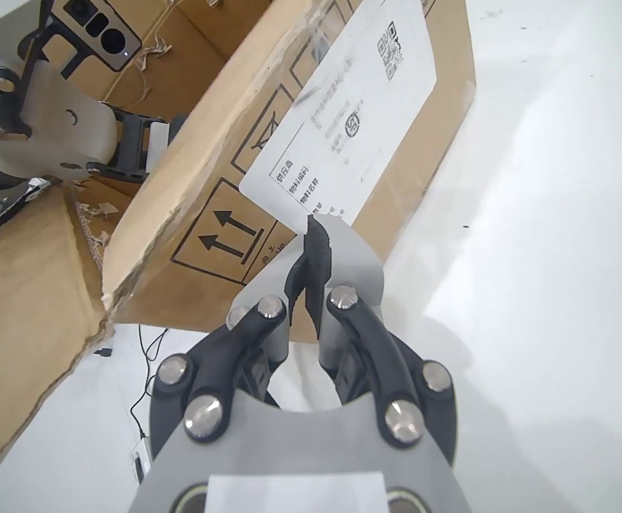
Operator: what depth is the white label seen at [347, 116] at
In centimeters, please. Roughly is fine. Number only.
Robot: 11
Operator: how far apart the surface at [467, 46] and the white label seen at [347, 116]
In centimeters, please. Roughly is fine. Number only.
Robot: 12
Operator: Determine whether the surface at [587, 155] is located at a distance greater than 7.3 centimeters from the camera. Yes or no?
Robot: yes
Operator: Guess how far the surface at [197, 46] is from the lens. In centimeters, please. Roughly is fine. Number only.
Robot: 30
